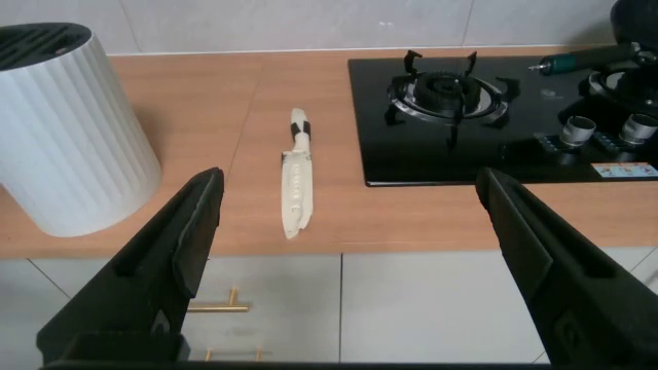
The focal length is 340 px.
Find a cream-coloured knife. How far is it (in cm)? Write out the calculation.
Position in the image: (296, 187)
Edge pixels: (282, 173), (312, 173)
Apparent size = 312 - 282 = 30 px
True size ≈ 4.0 cm
Distance = focal length × true size / apparent size = 340 × 4.0 / 30 = 45.3 cm
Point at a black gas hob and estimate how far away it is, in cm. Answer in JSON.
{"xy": [494, 103], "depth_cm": 60.9}
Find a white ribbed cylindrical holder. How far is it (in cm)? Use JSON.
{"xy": [67, 130], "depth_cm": 31.7}
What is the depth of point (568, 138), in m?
0.524
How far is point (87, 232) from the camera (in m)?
0.389
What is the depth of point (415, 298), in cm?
52.7
